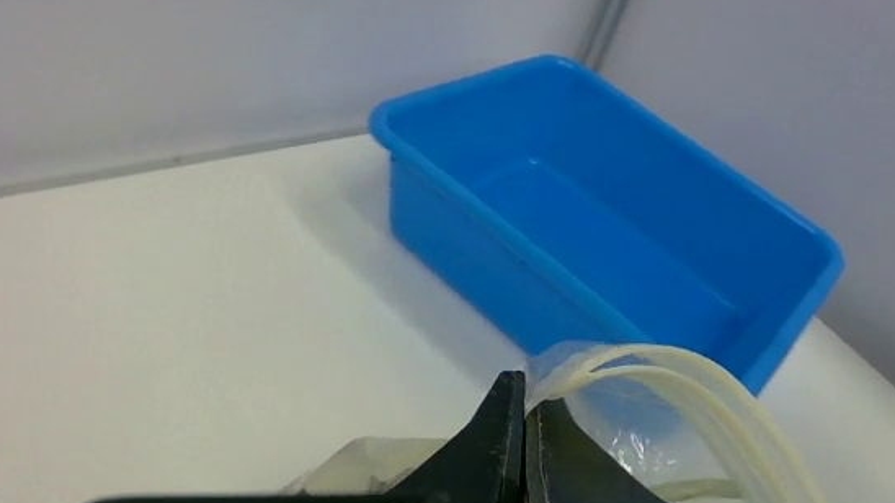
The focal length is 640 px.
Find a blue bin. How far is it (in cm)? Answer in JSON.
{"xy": [551, 198], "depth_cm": 75.0}
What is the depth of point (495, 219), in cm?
49.8
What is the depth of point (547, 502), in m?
0.075
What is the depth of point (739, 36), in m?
0.772
